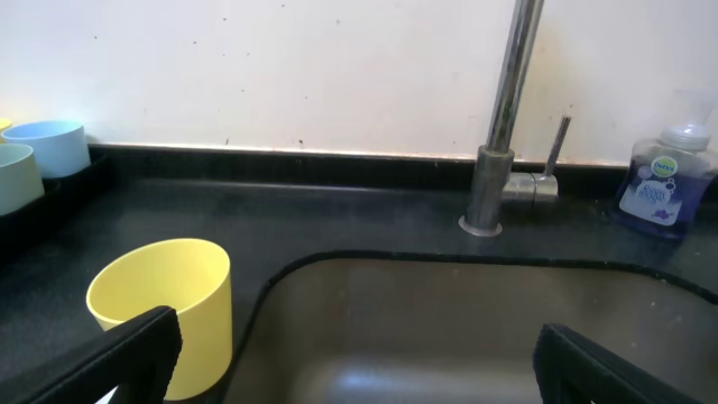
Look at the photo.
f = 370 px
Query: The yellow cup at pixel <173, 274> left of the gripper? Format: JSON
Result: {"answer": true}
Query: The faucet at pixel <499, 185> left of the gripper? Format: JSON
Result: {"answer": false}
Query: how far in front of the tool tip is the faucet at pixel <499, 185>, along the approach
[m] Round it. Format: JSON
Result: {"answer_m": 0.28}
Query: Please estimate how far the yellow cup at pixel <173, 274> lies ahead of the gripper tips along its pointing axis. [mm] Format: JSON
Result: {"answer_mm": 132}
